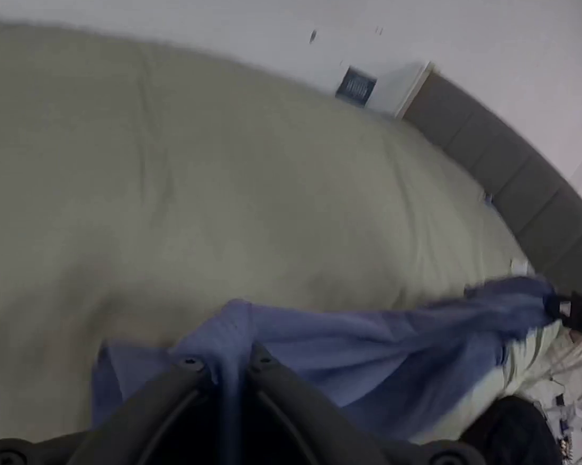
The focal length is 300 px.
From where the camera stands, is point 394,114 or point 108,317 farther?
point 394,114

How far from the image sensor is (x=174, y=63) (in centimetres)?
53.8

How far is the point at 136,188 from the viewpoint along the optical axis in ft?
0.902

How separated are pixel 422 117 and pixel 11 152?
141.6 cm

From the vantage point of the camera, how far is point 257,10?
897 millimetres

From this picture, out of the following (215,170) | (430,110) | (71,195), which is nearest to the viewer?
(71,195)

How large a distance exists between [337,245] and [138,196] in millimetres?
244

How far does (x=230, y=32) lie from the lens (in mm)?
932

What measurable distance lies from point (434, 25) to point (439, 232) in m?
1.174

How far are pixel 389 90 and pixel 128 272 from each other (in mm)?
1474

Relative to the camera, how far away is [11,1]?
0.487 m

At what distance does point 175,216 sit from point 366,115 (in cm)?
81.0

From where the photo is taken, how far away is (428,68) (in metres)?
1.196

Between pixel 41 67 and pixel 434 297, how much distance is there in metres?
0.722

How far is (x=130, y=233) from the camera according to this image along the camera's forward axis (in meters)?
0.241

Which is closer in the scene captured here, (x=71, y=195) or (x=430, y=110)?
(x=71, y=195)

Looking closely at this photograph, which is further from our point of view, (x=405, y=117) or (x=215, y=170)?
(x=405, y=117)

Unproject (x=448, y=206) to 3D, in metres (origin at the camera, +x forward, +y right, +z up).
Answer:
(0.709, 0.405, 0.060)

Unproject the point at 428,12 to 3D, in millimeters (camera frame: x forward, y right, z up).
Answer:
(1067, 692, 975)

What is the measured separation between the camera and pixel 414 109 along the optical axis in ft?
4.137

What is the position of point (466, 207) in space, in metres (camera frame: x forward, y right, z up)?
(0.780, 0.508, 0.061)

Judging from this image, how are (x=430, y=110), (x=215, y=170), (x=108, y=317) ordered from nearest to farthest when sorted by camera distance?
(x=108, y=317) → (x=215, y=170) → (x=430, y=110)

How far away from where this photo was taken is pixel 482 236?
70.9cm
